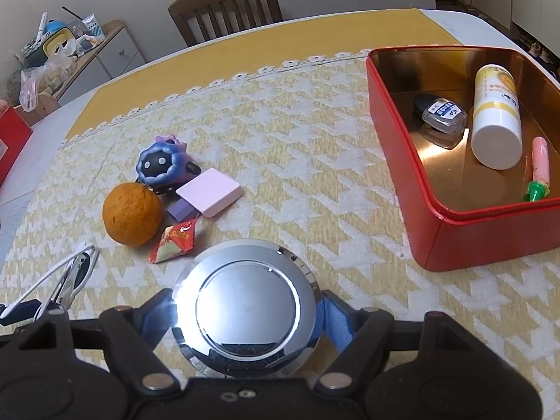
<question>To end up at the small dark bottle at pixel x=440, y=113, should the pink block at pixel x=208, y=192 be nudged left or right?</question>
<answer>Right.</answer>
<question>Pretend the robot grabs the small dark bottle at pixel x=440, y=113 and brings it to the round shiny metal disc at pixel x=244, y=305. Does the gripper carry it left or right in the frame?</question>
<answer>Left.</answer>
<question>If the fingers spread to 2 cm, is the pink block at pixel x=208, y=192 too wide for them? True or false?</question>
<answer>True.</answer>
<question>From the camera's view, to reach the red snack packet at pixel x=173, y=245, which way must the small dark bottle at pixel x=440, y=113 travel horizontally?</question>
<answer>Left.</answer>
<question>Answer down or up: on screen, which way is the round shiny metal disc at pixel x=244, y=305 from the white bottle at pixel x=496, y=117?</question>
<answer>Down.</answer>
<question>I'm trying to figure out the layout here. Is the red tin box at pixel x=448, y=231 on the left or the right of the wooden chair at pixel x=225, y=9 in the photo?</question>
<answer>Right.</answer>
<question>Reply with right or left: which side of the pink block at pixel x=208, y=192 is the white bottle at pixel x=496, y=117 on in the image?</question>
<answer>Right.</answer>
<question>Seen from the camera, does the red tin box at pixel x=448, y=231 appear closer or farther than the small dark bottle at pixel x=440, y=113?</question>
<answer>Closer.</answer>
